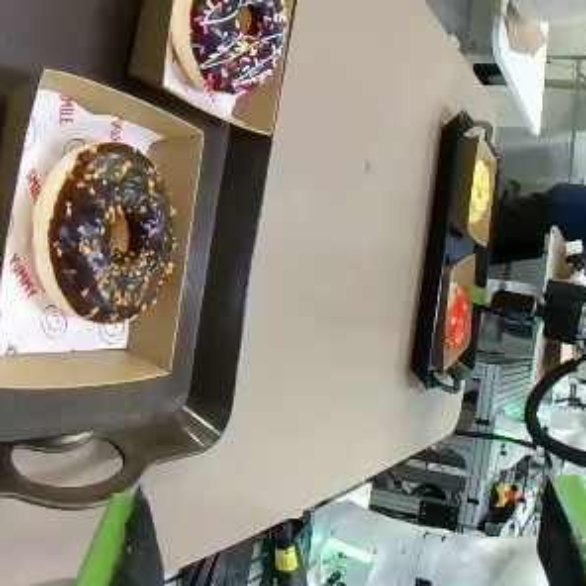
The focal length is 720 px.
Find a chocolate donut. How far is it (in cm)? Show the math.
Location: (103, 208)
Edges: (96, 145), (109, 321)
Size in the image = √((109 − 96)² + (321 − 145)²) = 176 px
Actual size ≈ 8.9 cm
Depth = focal length × actual size / size in the image = 720 × 8.9 / 176 = 36.4 cm
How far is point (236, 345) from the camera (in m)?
0.500
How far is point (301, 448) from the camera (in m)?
0.685
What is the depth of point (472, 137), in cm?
101.1
